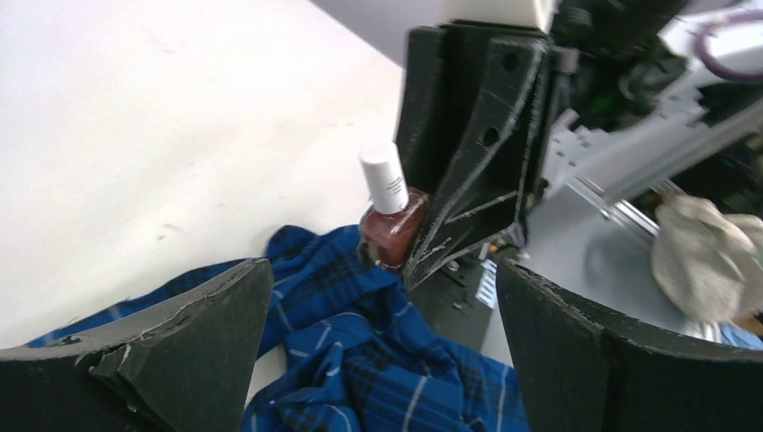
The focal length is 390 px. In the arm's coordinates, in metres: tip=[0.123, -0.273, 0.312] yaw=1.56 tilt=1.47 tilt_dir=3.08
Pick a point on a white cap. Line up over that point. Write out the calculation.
White cap: at (380, 157)
Where the gripper would land: (277, 372)
Gap right in the image ≈ -0.008 m (measured in the arm's xy plane; from this camera angle, the point appears right of the landing spot)
Gap up in the image ≈ 0.040 m
Image right, in the arm's axes = (cos(yaw), sin(yaw)) = (cos(1.56), sin(1.56)) = (0.011, 1.000)
Image up, in the arm's axes = (-sin(yaw), cos(yaw)) = (-1.000, 0.011)
Move = gap right * image right + gap up * image up = -0.008 * (0.011, 1.000) + 0.040 * (-1.000, 0.011) = (-0.040, -0.008) m
Goal = tip + move = (0.123, -0.273) + (-0.040, -0.008) = (0.083, -0.281) m
Distance to move = sqrt((-0.040)^2 + (-0.008)^2) = 0.041 m
Lined up to begin with (within 0.02 m)? 0.041 >= 0.02, so no
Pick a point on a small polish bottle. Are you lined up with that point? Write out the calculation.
Small polish bottle: at (393, 218)
Where the gripper would land: (277, 372)
Gap right in the image ≈ 0.010 m
Gap up in the image ≈ 0.032 m
Image right, in the arm's axes = (cos(yaw), sin(yaw)) = (cos(1.56), sin(1.56)) = (0.011, 1.000)
Image up, in the arm's axes = (-sin(yaw), cos(yaw)) = (-1.000, 0.011)
Move = gap right * image right + gap up * image up = 0.010 * (0.011, 1.000) + 0.032 * (-1.000, 0.011) = (-0.032, 0.010) m
Goal = tip + move = (0.123, -0.273) + (-0.032, 0.010) = (0.091, -0.263) m
Distance to move = sqrt((-0.032)^2 + 0.010^2) = 0.034 m
Lined up (within 0.02 m)? 0.034 >= 0.02, so no
